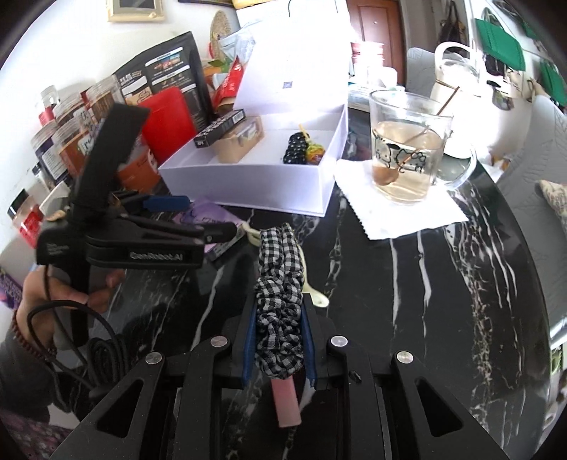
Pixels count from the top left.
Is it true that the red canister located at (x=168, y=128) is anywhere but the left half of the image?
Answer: No.
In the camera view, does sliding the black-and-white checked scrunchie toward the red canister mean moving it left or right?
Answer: Left.
